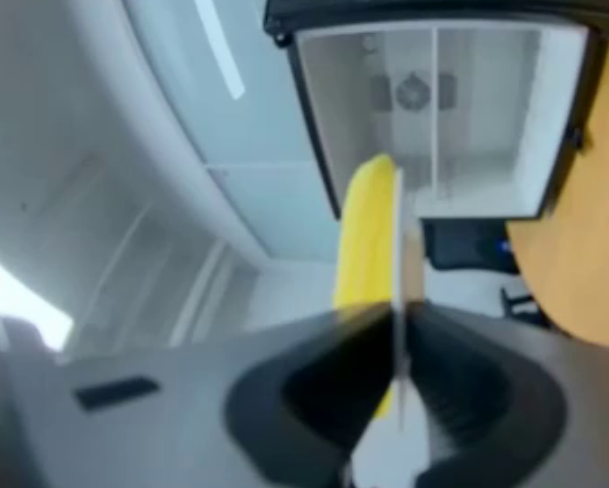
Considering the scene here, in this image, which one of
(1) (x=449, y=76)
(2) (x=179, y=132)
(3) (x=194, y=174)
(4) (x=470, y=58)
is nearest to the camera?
(4) (x=470, y=58)

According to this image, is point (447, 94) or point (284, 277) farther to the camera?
point (284, 277)

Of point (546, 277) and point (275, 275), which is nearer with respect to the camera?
point (546, 277)

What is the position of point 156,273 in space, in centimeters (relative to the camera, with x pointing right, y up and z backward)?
(-131.2, -29.7, -250.5)

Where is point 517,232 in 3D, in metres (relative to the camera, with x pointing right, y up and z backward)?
(0.600, 0.004, -0.626)

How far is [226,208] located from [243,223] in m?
0.176

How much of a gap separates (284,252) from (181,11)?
5.961 ft

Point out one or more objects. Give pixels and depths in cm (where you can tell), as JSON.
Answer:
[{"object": "corn", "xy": [364, 232], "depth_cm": 15.3}, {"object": "plate", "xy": [400, 243]}]

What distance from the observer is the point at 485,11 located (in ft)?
0.569

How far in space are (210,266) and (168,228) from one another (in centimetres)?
67.6

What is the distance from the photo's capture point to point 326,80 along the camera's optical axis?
1.330ft

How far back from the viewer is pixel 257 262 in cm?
264.6

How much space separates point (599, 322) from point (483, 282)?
1590mm

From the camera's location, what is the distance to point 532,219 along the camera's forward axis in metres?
0.418

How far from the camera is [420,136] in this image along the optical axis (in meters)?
0.565

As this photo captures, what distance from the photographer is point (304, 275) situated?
2438 mm

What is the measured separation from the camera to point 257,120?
4.250 feet

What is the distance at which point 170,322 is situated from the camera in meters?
2.561
